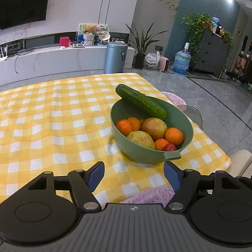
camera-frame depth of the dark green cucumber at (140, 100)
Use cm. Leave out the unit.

34.2

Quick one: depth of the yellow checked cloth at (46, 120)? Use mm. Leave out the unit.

372

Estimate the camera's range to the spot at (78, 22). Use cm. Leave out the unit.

143.8

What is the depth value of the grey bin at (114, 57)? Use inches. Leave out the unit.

60.6

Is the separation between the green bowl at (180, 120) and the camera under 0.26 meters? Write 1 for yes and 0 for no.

0

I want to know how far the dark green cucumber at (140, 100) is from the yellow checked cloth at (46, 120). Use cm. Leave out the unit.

26.9

